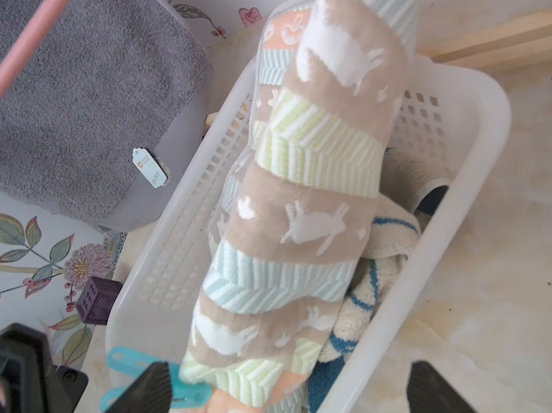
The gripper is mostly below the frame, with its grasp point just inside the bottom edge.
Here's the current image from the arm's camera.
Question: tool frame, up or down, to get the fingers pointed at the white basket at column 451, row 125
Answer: up

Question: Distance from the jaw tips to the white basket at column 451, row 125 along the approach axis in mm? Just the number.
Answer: 145

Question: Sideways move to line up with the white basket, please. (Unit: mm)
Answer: 105 right

